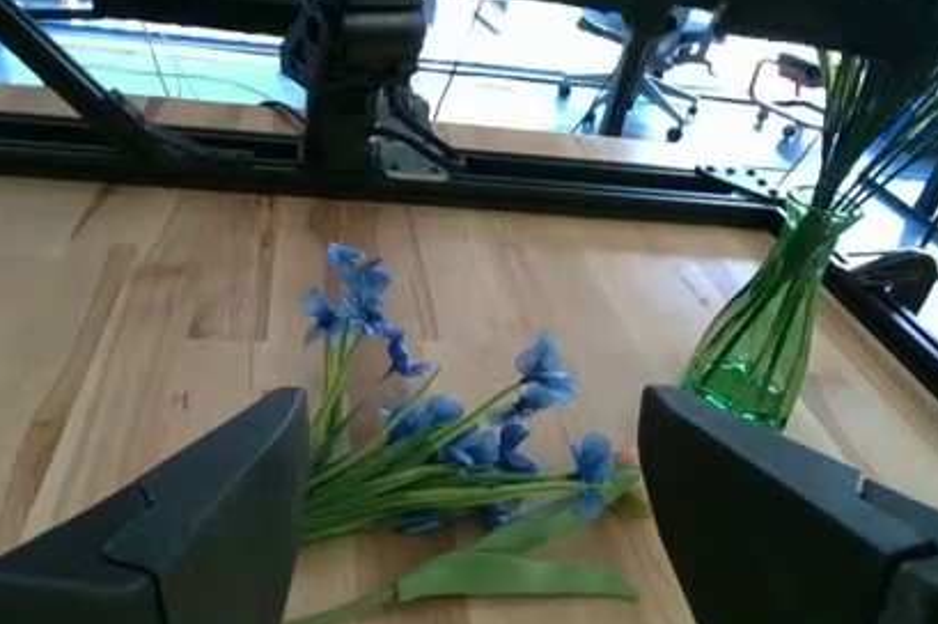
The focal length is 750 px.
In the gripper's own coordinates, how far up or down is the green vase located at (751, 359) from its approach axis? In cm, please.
down by 11.8 centimeters
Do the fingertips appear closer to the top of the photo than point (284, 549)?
yes
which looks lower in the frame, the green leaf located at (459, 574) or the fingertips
the green leaf located at (459, 574)
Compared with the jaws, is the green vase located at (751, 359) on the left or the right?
right
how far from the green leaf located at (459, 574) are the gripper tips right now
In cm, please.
20.8 centimeters
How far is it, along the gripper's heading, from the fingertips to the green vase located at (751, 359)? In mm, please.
264 millimeters
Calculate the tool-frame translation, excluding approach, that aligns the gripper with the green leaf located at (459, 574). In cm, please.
right by 0.6 centimeters, then down by 15.3 centimeters
